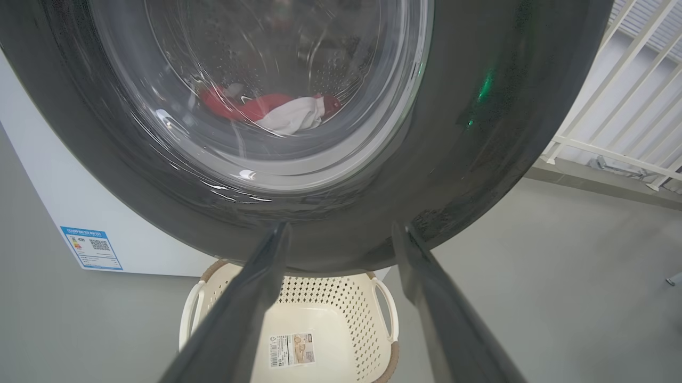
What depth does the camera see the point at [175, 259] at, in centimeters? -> 46.4 centimeters
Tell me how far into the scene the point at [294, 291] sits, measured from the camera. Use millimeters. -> 507 millimeters
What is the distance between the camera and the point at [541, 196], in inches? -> 45.3 inches
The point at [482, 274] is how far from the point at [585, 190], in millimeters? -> 1032 millimeters
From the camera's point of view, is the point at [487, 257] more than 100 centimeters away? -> no
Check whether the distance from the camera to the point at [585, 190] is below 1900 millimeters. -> yes
